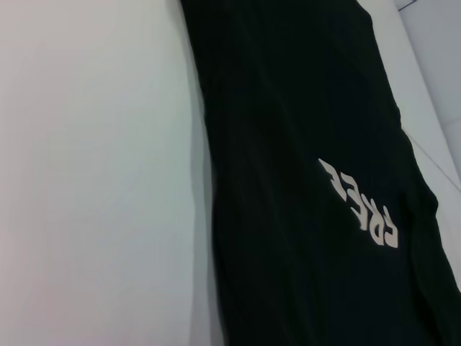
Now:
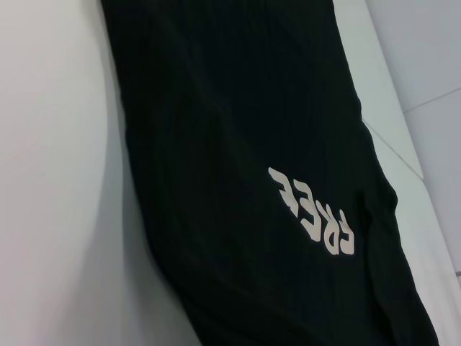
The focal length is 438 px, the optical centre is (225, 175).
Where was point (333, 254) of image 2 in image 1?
[378, 244]
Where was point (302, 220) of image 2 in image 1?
[351, 208]
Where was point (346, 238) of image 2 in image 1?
[390, 232]
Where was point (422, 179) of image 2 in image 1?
[460, 190]
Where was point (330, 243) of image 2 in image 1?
[375, 233]
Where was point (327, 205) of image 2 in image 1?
[371, 199]
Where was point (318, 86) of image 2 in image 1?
[360, 93]
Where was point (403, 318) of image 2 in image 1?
[445, 313]
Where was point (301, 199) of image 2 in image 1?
[348, 189]
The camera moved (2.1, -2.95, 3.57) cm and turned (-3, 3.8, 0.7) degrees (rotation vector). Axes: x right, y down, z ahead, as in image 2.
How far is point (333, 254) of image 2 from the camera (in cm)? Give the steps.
Match in image 1: (378, 244)
Lens distortion: small
Corrected for the turn = (378, 244) rotated by (3, -3.8, -0.7) degrees = (346, 218)
Parallax in y = 218 − 254 = -36 px
Pixels from centre = 218 − 175 = 43 px
Depth = (focal length × move down − pixels from centre × move ahead) ÷ parallax = (438 × (-2.95) − 43 × 3.57) ÷ (-36) = (-1292.1 − 153.51) ÷ (-36) = -1445.61 ÷ (-36) = 40.2 cm
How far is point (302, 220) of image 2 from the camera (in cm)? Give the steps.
Match in image 1: (351, 208)
Lens distortion: small
Corrected for the turn = (351, 208) rotated by (3, -3.8, -0.7) degrees = (320, 183)
Parallax in y = 183 − 220 = -37 px
Pixels from centre = 183 − 175 = 8 px
Depth = (focal length × move down − pixels from centre × move ahead) ÷ parallax = (438 × (-2.95) − 8 × 3.57) ÷ (-37) = (-1292.1 − 28.56) ÷ (-37) = -1320.66 ÷ (-37) = 35.7 cm
